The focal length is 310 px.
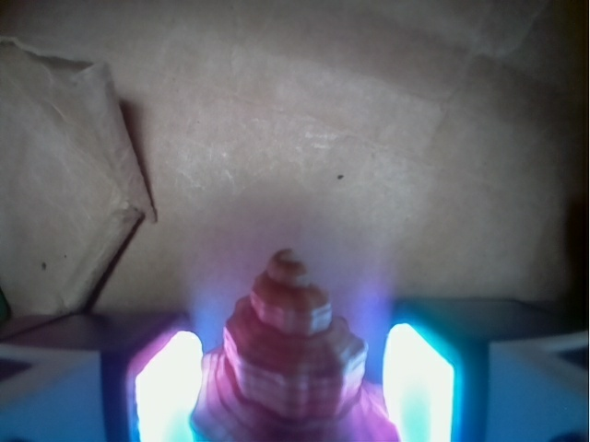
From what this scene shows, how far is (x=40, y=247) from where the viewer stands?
64 mm

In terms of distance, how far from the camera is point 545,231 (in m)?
0.061

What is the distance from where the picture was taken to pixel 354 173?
0.063m

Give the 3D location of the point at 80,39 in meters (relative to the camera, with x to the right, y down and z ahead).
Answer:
(-0.044, -0.041, 0.062)

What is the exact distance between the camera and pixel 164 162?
0.063 m

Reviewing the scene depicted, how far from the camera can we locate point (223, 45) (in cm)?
6.1

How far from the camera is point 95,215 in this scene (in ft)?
0.209

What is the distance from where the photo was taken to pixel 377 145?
0.062m

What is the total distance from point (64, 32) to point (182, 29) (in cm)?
2.8

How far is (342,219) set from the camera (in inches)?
2.46

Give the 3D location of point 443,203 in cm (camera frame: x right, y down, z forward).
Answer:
(3.4, -0.4, 6.2)

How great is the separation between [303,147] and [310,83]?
0.013 meters

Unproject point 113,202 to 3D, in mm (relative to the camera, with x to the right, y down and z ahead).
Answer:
(-35, -5, 63)

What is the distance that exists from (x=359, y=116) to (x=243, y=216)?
3.2cm

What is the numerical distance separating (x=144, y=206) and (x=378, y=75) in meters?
0.055

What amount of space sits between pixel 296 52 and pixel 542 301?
0.075 metres

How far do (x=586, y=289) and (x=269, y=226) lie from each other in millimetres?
72

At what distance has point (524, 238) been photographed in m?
0.062
